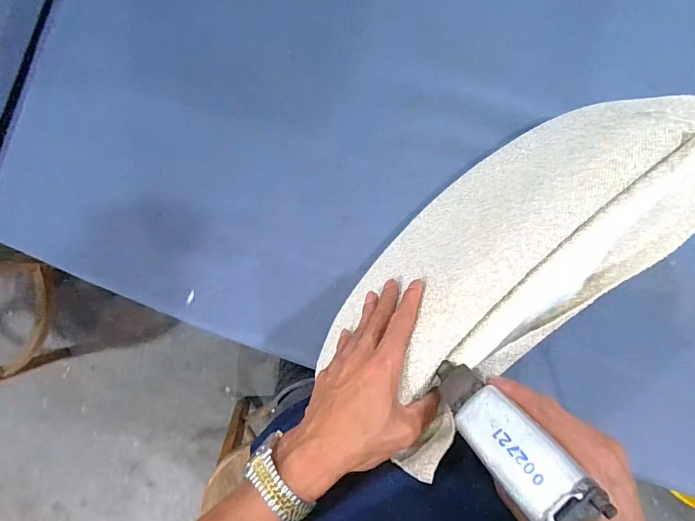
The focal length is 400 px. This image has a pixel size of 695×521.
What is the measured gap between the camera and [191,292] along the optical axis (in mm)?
517

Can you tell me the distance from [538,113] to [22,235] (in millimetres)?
666

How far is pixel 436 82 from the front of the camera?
49.7 centimetres

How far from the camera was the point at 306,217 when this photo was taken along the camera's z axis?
1.647 ft

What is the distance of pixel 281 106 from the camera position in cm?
48.0

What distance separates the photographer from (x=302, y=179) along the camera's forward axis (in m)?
0.496

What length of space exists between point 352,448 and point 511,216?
22.5 cm

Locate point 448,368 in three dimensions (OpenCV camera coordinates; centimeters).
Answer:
(8.1, 8.6, 31.3)

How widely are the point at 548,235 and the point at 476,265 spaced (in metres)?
0.060

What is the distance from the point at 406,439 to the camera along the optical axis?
0.976 ft

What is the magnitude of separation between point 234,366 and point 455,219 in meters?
1.039

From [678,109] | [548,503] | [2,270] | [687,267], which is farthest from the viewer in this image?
[2,270]

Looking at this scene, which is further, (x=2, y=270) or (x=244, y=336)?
(x=2, y=270)

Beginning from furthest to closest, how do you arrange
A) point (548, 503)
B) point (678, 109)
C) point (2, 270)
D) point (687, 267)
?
point (2, 270), point (687, 267), point (678, 109), point (548, 503)

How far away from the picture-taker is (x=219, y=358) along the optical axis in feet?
4.163

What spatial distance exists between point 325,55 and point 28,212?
0.407 meters

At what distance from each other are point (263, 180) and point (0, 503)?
4.998ft

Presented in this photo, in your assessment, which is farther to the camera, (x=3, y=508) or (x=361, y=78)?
(x=3, y=508)

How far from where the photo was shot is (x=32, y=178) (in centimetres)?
50.7

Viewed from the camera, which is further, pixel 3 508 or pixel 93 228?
pixel 3 508

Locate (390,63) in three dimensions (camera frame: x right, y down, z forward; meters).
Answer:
(0.053, -0.242, 0.488)

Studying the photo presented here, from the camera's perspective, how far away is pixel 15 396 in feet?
4.238

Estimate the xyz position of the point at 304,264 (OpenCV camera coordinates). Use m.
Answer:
(-0.051, 0.005, 0.505)
